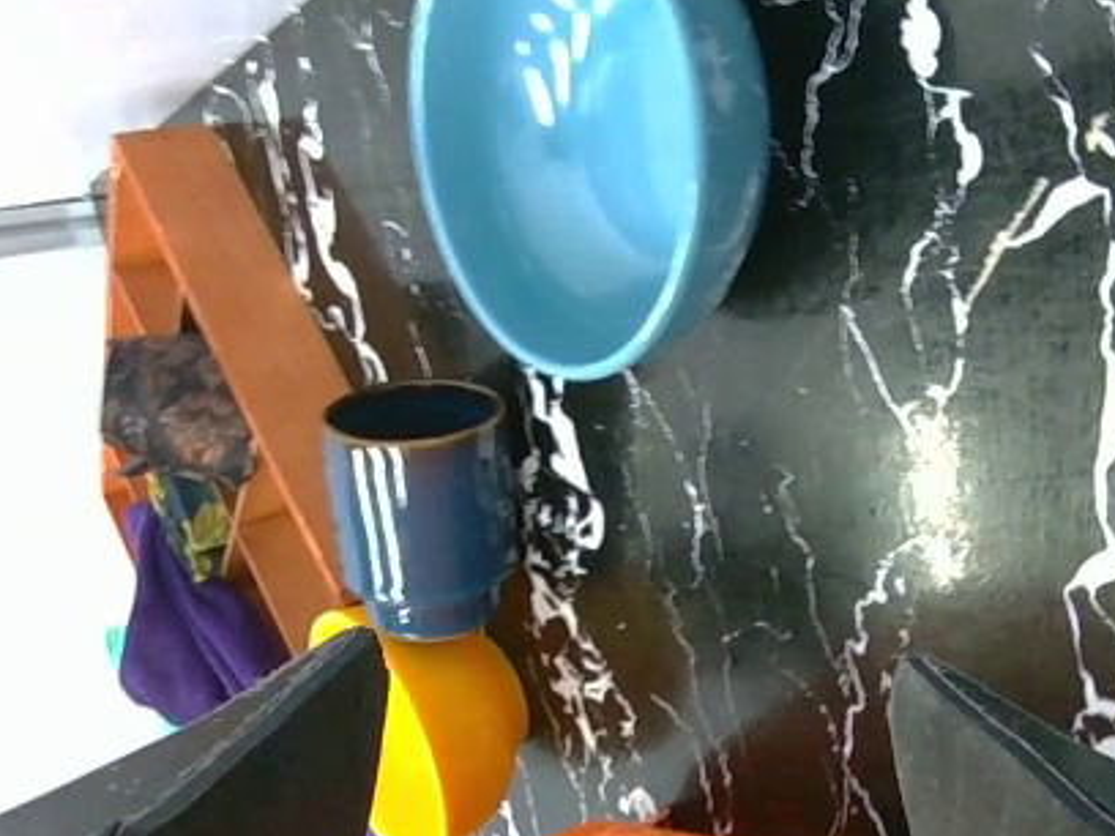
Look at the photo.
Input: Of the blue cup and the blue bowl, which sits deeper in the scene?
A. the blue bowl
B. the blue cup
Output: B
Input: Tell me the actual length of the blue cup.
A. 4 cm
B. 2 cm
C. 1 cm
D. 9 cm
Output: D
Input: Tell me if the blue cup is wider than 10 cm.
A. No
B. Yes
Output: A
